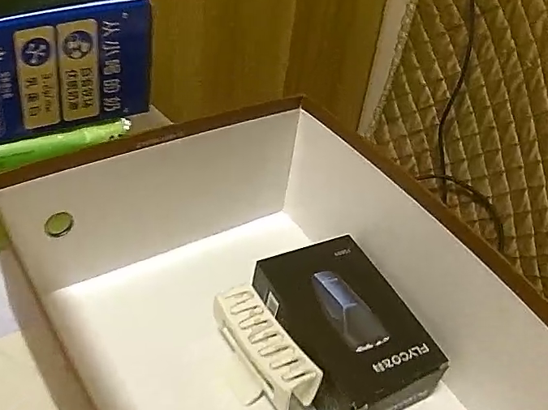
[request] Give the pixel coordinates of the black Flyco package.
[reply] 350,332
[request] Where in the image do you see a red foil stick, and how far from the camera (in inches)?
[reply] No red foil stick in view.
[request] At which pixel can you see a white ribbed clip, and how far away, in inches?
[reply] 269,348, 14.1 inches
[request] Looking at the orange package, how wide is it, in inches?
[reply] Not found.
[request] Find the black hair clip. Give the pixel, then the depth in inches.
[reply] No black hair clip in this image.
